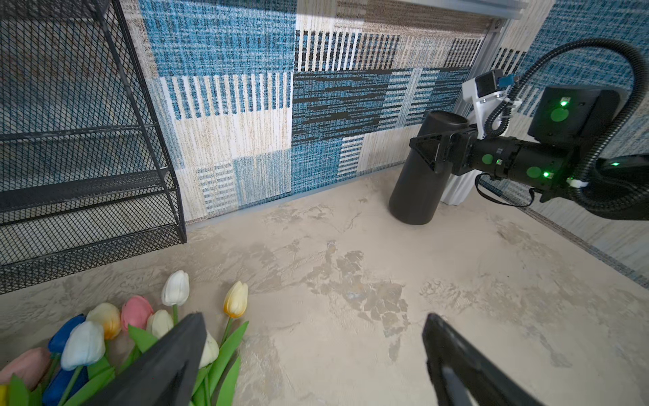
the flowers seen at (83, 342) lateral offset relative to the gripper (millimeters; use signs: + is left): 246
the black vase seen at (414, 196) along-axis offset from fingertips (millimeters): 360
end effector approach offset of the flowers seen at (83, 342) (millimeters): 96
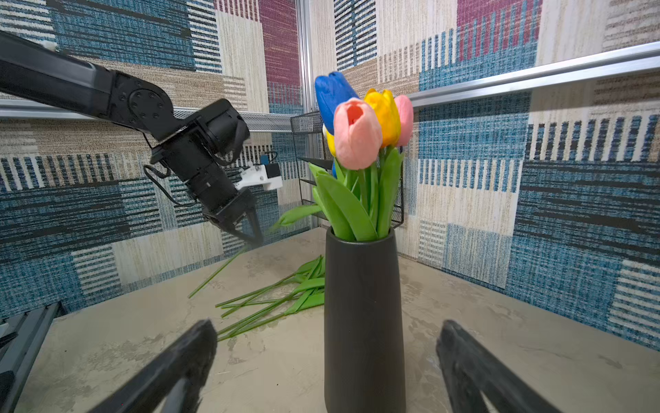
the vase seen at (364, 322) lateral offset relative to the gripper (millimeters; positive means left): -38
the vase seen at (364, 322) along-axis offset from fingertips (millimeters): 86
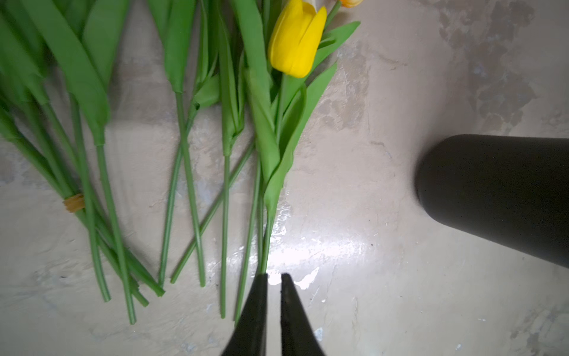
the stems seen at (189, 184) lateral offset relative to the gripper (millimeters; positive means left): 73
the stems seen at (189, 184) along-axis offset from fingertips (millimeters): 94
